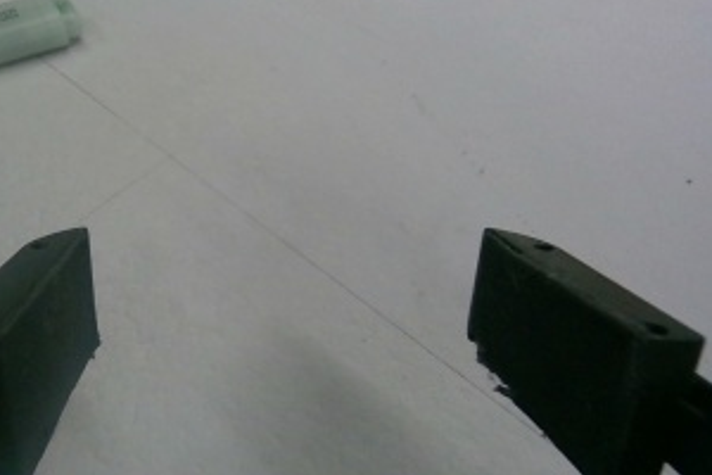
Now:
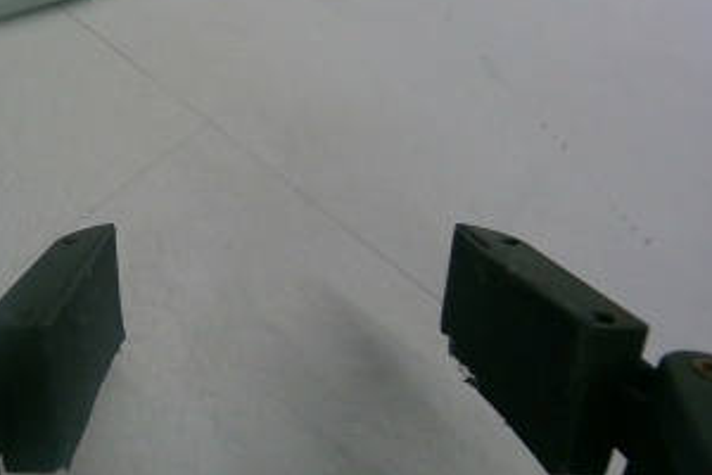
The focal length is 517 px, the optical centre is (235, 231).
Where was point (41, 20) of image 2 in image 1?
[23, 69]
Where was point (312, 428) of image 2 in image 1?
[253, 417]
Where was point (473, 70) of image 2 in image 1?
[405, 106]
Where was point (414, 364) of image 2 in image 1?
[345, 360]
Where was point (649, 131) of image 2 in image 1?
[557, 157]
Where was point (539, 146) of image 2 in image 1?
[461, 171]
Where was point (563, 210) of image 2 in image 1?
[481, 225]
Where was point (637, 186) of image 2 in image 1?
[546, 204]
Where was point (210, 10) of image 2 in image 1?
[173, 59]
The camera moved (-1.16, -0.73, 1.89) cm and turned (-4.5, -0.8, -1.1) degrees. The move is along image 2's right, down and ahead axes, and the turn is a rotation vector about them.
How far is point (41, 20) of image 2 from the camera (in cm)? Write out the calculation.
In image 1: (23, 69)
Lens distortion: small
With the camera's turn undone = (23, 69) rotated by (4.5, 0.8, 1.1) degrees = (29, 20)
Parallax in x = 29 - 41 = -12 px
Pixels from centre = 29 - 235 = -206 px
Depth = (focal length * move right - pixels from centre * move ahead) / parallax = (517 * (-1.16) - (-206) * 1.89) / (-12) = (-599.72 - (-389.34)) / (-12) = -210.38 / (-12) = 17.5 cm
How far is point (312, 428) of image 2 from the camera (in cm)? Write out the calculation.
In image 1: (253, 417)
Lens distortion: small
With the camera's turn undone = (253, 417) rotated by (4.5, 0.8, 1.1) degrees = (257, 373)
Parallax in x = 257 - 312 = -55 px
Pixels from centre = 257 - 235 = 22 px
Depth = (focal length * move right - pixels from centre * move ahead) / parallax = (517 * (-1.16) - 22 * 1.89) / (-55) = (-599.72 - 41.58) / (-55) = -641.3 / (-55) = 11.7 cm
